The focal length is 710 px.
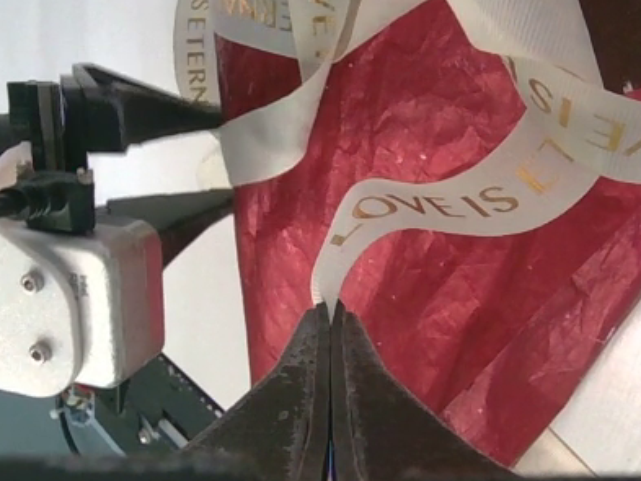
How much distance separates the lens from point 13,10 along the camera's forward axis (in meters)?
0.534

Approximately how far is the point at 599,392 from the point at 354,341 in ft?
0.519

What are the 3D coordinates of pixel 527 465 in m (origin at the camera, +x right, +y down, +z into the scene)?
(0.081, 0.088, 0.273)

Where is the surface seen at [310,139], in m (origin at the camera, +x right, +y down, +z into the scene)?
(-0.003, -0.037, 0.260)

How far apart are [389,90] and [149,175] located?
24.6 centimetres

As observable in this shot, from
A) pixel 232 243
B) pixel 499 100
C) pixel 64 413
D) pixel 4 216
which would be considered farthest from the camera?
pixel 64 413

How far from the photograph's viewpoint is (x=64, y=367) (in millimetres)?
181

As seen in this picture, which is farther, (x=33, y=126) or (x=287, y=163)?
(x=287, y=163)

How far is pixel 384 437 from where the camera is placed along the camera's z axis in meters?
0.081

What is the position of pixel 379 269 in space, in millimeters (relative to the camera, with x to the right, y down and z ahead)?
(21, 11, 256)

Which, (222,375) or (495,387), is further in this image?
(222,375)

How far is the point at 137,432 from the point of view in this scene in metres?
0.530

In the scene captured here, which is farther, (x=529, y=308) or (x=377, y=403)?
(x=529, y=308)

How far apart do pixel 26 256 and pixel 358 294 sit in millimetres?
128

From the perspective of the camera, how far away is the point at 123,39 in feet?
1.406

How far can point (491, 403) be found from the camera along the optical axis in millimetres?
253

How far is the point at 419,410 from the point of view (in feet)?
0.304

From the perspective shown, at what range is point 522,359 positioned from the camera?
0.240m

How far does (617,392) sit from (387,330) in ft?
0.271

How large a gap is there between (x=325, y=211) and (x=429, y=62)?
7.3 cm

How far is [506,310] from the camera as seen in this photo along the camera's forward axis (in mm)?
230

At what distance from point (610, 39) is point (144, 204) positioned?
209 mm

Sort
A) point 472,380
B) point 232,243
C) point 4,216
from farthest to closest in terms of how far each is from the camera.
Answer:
point 232,243, point 472,380, point 4,216
